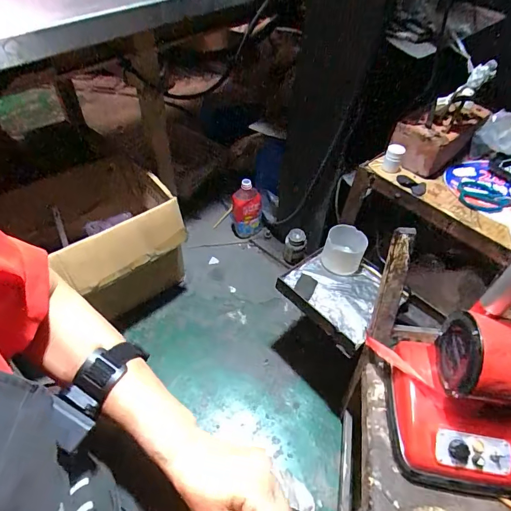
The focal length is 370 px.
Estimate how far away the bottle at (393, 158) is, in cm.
76.8
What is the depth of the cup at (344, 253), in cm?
86.3
